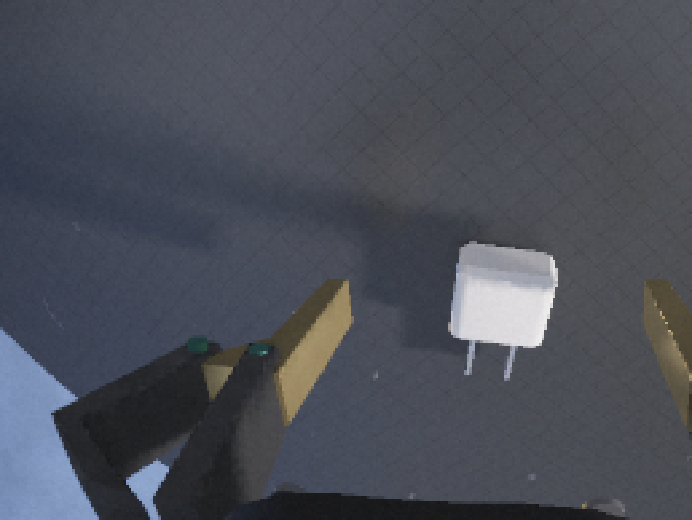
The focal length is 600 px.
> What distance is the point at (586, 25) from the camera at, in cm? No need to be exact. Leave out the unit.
13
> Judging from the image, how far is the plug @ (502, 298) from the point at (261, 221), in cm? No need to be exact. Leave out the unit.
8
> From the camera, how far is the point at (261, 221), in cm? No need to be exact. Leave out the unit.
19
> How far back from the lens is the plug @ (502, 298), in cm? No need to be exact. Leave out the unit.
17
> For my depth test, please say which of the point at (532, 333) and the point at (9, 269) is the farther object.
point at (9, 269)
